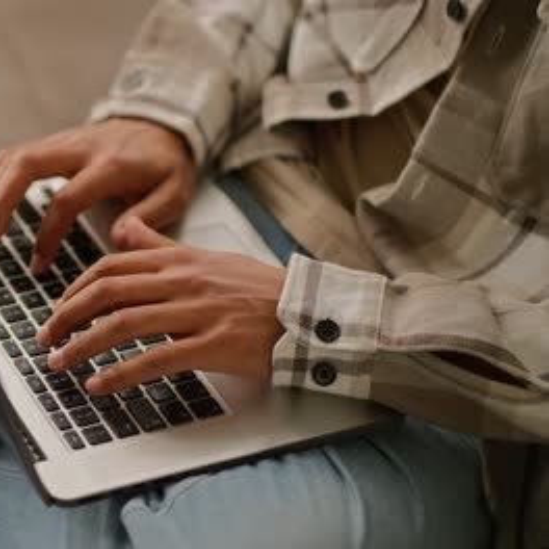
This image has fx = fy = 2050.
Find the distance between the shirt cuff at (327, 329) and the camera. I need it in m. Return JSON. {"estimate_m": 1.443}
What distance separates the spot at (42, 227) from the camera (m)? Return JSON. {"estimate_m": 1.591}
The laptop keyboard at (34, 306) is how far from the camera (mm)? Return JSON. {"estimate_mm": 1545}
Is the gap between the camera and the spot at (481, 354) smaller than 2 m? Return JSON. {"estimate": true}
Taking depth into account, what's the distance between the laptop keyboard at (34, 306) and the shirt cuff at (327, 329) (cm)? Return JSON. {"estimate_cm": 23.2}
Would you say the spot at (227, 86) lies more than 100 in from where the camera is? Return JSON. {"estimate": false}
